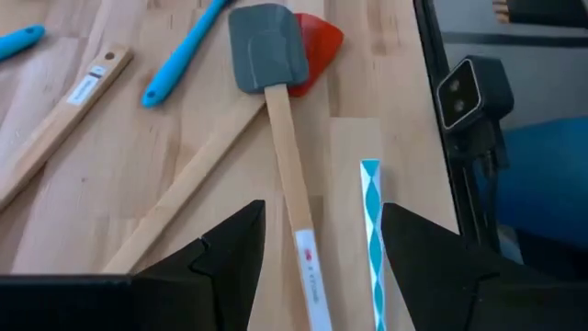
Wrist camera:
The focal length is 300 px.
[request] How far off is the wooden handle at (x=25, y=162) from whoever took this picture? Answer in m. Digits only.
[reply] 0.221
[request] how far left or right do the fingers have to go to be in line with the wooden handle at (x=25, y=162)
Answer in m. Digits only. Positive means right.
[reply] -0.214
